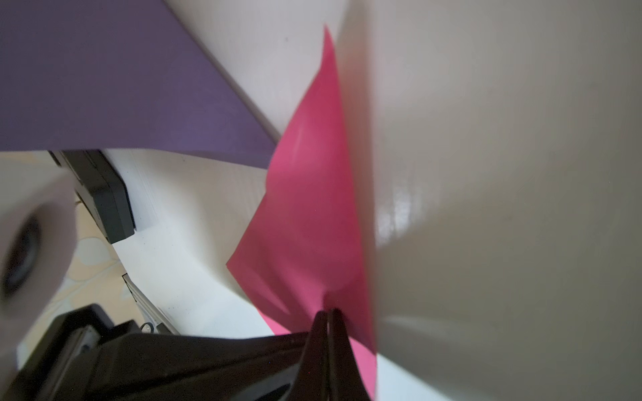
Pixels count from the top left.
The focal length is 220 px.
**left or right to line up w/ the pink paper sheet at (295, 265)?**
left

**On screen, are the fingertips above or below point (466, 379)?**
above

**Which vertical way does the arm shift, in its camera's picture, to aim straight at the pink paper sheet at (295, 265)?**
up

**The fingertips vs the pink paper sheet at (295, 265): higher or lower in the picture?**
lower

